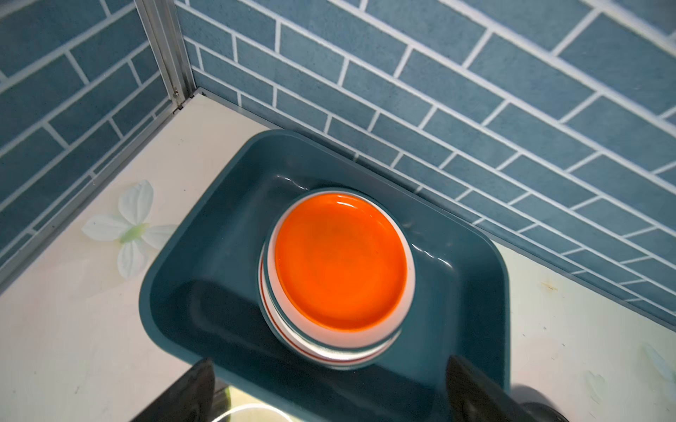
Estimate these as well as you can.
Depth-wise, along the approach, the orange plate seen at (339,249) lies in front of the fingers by 170 mm.
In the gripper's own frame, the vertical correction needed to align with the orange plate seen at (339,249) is 52 mm down.
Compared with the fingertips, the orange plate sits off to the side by 14 mm to the right.
